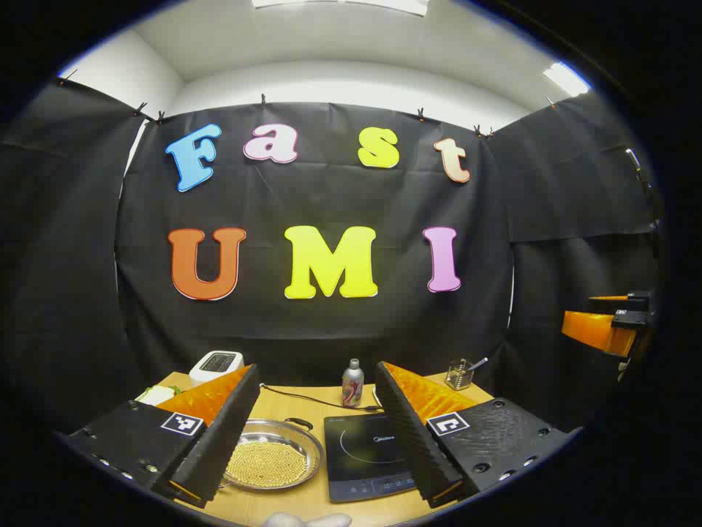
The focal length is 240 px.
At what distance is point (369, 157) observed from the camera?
0.839 meters

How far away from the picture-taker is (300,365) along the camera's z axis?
28.82 inches

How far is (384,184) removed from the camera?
0.843 m

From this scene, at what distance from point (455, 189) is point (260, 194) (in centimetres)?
78.5

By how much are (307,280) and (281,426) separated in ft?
1.701

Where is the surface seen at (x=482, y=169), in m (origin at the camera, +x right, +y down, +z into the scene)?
(0.620, -0.486, 0.876)

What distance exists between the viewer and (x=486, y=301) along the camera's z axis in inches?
32.12

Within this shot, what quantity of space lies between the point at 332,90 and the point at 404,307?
111.0cm

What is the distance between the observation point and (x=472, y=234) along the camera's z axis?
34.17 inches

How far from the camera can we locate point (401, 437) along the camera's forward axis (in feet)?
0.232

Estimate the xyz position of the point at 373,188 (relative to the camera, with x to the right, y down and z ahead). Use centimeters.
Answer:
(8.8, -31.6, 83.1)

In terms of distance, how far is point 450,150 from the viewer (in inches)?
35.70

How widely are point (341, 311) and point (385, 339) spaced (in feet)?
0.672

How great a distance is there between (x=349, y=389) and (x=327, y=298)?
34.5 cm

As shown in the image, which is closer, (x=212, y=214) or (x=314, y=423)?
(x=314, y=423)

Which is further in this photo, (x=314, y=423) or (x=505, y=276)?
(x=505, y=276)

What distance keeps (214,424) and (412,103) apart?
1.312 metres

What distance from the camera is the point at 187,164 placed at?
0.680m

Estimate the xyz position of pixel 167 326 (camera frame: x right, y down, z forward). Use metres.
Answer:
(-0.675, 0.265, 0.642)

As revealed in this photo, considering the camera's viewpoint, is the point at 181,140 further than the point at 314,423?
Yes

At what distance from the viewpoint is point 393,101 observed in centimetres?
85.0
